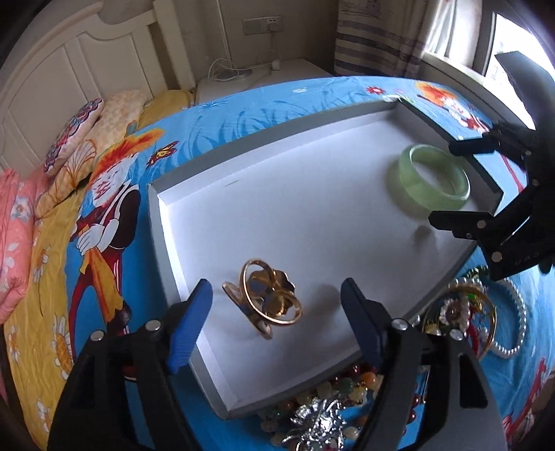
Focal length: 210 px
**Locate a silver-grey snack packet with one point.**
No silver-grey snack packet in view, so I can't say.

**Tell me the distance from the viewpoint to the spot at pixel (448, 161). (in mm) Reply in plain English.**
Maybe 159 mm.

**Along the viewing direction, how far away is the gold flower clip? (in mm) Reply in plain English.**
It's about 124 mm away.

